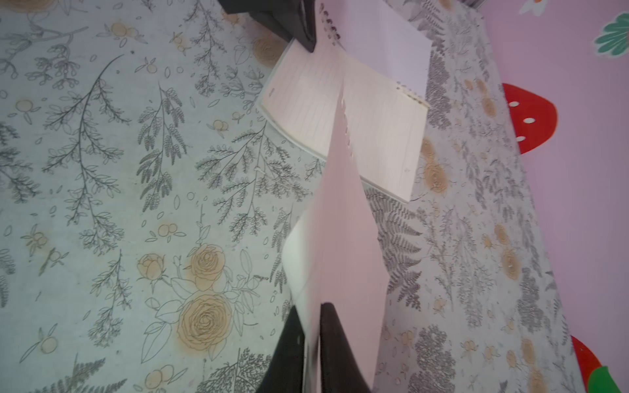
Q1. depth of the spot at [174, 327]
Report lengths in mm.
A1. Roughly 167 millimeters from the viewpoint.

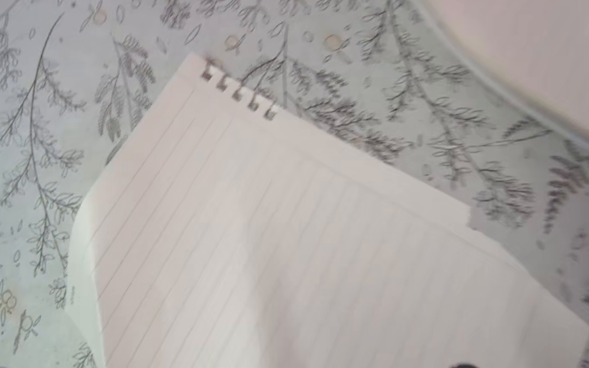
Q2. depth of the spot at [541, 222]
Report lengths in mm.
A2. Roughly 215 millimeters from the viewpoint.

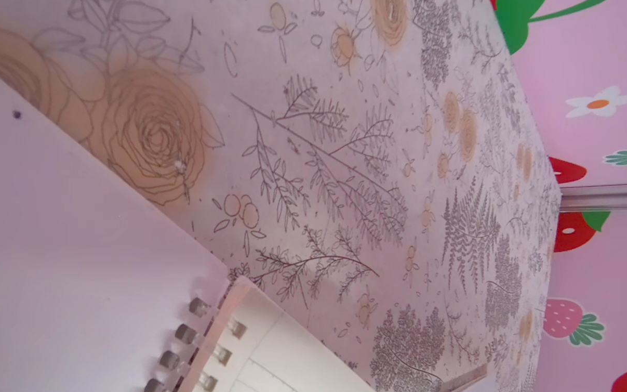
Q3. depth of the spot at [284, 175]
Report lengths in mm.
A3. Roughly 152 millimeters from the viewpoint.

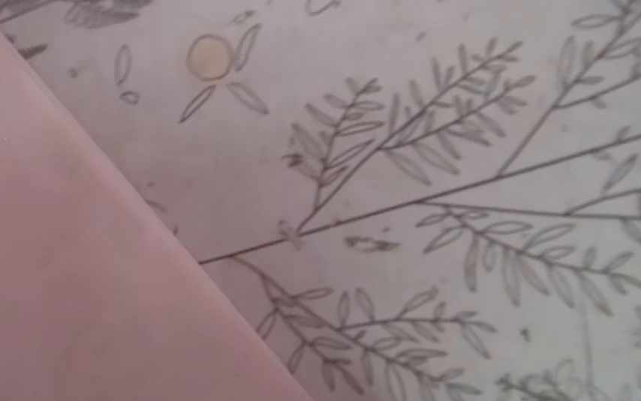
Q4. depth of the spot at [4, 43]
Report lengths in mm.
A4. Roughly 90 millimeters from the viewpoint.

